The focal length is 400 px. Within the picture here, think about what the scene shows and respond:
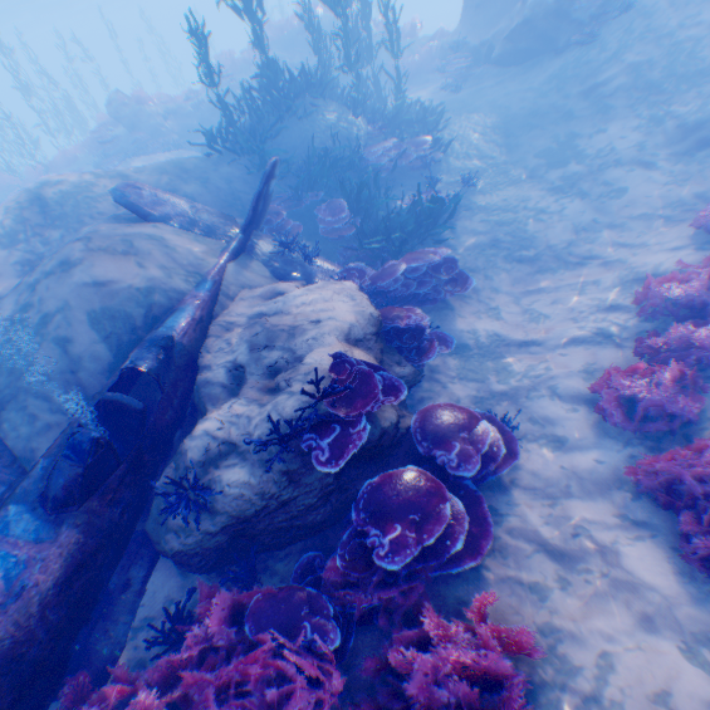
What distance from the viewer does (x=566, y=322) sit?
321 inches

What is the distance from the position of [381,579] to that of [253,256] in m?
6.21

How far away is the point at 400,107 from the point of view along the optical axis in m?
13.4

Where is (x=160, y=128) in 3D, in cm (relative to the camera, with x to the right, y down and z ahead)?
(-960, -1112, 1943)

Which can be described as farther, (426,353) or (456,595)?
(426,353)

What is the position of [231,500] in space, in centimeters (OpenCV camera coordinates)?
(-145, 171, 464)

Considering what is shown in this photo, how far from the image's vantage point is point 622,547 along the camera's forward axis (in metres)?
4.76

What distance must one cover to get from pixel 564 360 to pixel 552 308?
1.69 m

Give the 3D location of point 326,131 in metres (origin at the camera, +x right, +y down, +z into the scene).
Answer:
(-0.91, -6.84, 12.30)

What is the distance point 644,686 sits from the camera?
357cm

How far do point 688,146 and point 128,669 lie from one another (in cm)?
1477

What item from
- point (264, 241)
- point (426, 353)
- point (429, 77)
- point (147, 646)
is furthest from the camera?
point (429, 77)

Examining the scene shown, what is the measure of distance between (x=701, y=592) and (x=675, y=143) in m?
10.8

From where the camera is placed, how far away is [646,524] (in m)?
4.92

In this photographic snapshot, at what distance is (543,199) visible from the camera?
1085 cm

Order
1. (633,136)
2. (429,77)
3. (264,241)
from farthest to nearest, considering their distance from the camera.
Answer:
(429,77) → (633,136) → (264,241)

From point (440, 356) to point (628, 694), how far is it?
5.27 m

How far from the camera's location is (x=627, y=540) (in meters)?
4.82

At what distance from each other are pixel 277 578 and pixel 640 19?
17226mm

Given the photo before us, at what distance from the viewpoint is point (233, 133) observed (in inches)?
466

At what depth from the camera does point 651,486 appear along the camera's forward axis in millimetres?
5095

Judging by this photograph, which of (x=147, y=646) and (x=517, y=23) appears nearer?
(x=147, y=646)

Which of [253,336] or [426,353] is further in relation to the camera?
[426,353]
